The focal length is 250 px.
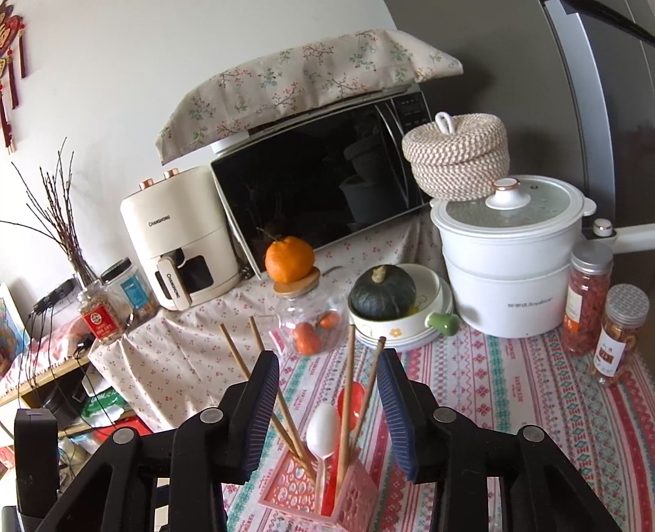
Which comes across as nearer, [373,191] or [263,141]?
[263,141]

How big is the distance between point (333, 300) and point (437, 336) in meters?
0.190

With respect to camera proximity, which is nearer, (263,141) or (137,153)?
(263,141)

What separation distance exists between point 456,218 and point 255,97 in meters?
0.392

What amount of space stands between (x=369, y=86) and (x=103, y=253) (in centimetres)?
92.7

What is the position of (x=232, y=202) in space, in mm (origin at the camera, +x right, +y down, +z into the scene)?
(-180, -136, 534)

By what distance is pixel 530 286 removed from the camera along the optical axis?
31.6cm

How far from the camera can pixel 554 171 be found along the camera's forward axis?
1.564 ft

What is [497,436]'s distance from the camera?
65 mm

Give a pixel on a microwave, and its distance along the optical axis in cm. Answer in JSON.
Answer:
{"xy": [319, 184], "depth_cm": 56.7}

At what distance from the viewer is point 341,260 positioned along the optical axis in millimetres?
672

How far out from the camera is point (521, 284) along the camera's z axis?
12.60 inches

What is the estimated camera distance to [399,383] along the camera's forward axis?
91mm

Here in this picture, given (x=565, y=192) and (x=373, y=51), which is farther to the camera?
(x=373, y=51)

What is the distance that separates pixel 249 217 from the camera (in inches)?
21.81

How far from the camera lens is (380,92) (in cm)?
51.7

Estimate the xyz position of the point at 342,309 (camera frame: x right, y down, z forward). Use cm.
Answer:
(2.6, 6.4, 55.4)

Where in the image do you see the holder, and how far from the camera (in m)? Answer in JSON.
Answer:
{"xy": [319, 491], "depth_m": 0.242}

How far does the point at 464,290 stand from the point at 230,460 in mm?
404
